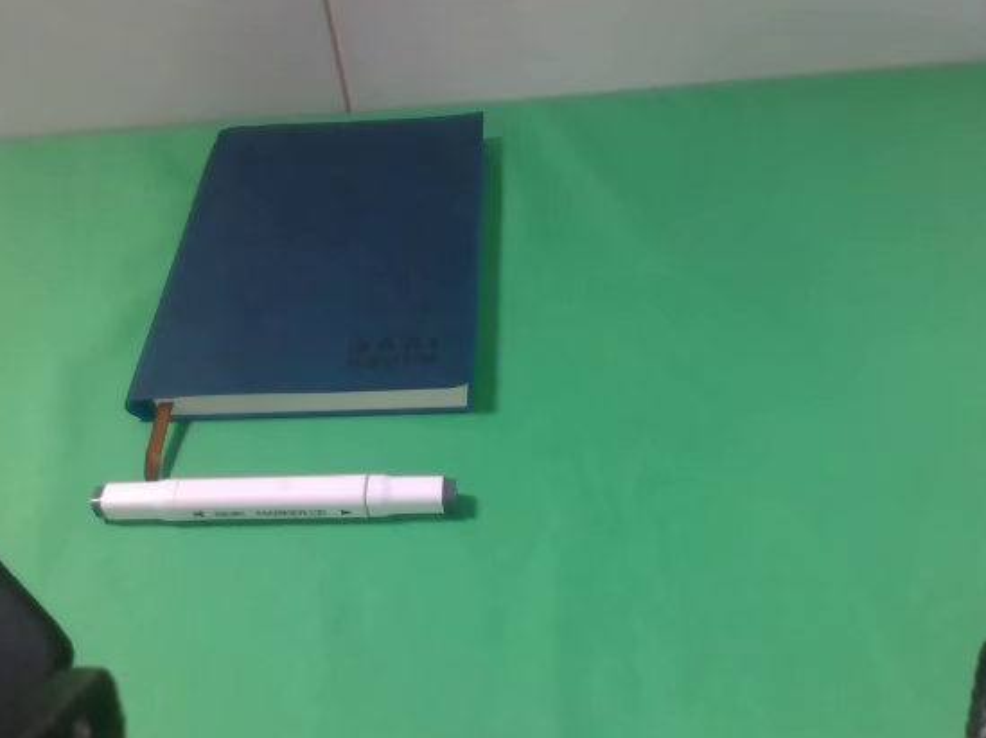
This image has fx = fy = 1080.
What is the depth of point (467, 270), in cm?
53.5
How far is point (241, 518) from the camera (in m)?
0.459
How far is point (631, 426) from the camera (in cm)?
48.0
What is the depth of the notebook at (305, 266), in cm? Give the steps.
Actual size ≈ 15.8 cm
Edge pixels: (169, 271), (477, 261)
Size in pixels = √((477 - 169)² + (271 - 261)²) = 308 px
Depth = focal length · actual size / size in pixels = 1080 · 15.8 / 308 = 55.4 cm
